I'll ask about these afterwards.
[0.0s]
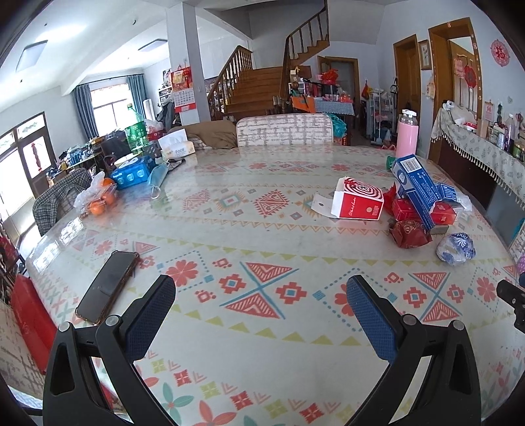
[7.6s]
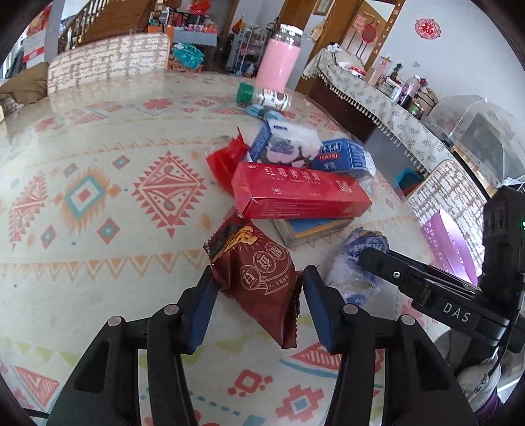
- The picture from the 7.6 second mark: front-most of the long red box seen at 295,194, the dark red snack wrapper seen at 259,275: The dark red snack wrapper
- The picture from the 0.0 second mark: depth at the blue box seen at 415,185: 24.6 cm
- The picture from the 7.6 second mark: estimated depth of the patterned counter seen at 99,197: 14.6 cm
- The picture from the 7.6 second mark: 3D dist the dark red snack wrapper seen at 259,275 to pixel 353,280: 9.3 cm
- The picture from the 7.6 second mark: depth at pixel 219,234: 12.0 cm
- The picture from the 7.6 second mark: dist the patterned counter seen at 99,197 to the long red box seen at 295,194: 18.1 cm
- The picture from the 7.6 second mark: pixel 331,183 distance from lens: 18.1 cm
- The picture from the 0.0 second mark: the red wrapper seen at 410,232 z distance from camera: 24.4 cm
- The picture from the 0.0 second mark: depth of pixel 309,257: 28.2 cm
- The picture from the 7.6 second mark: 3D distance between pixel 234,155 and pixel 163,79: 40.1 cm
